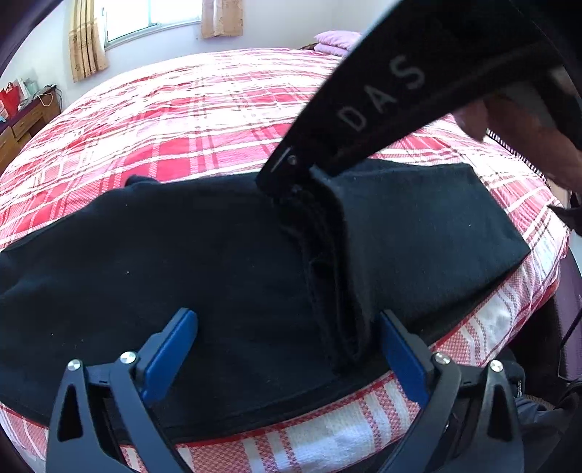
Determine whether the point at x=230, y=227 or the point at x=152, y=177 is closer to the camera.
the point at x=230, y=227

The point at x=426, y=156 vs the point at x=285, y=215, which is nearer the lens?
the point at x=285, y=215

depth of the point at x=159, y=369
A rough figure will do.
7 cm

How far away from the viewer does the point at x=283, y=181 sit? A rough figure will do.
12 cm

Tell me how far into the scene the point at x=392, y=313 sits, measured from the camera. A rough figure will do.
10 cm

